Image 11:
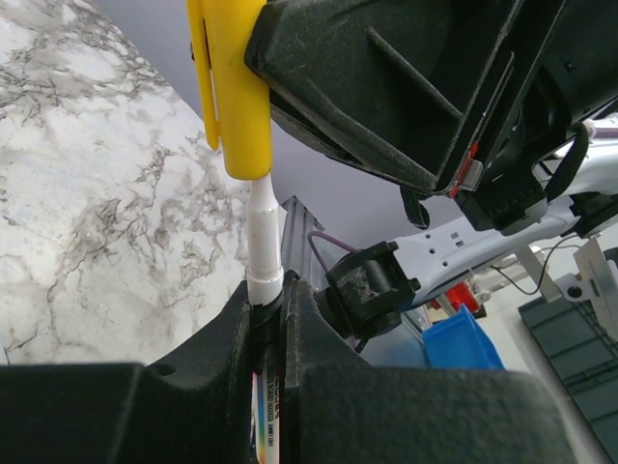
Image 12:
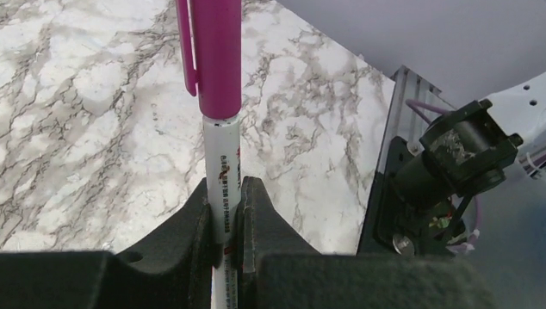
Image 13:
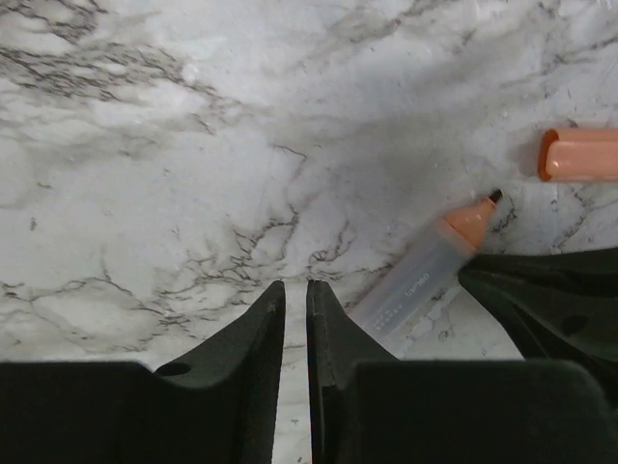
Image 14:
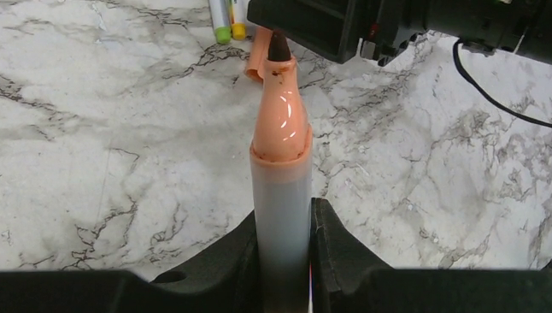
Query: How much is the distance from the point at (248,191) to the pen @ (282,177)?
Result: Around 16.5 centimetres, point to point.
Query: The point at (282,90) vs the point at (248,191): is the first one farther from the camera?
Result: No.
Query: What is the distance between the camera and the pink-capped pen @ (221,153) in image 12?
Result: Roughly 10.0 centimetres from the viewpoint.
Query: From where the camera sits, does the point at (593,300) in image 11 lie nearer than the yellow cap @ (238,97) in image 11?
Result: No.
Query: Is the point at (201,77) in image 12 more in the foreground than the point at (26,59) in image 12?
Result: Yes.
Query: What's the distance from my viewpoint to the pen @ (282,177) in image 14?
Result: About 8.5 centimetres.
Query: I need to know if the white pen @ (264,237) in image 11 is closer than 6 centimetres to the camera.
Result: No.
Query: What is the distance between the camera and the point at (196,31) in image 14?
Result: That's 24.9 centimetres.
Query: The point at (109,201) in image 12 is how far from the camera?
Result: Approximately 31.7 centimetres.
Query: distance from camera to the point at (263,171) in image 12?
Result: I'd estimate 42.1 centimetres.
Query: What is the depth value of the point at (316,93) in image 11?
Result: 9.0 centimetres or so.
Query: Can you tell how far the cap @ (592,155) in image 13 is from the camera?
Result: Roughly 17.1 centimetres.
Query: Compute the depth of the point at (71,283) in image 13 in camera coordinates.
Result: Roughly 20.1 centimetres from the viewpoint.
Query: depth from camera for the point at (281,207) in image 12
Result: I'd say 40.2 centimetres.
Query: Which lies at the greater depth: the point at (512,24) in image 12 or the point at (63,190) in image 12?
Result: My answer is the point at (512,24) in image 12.
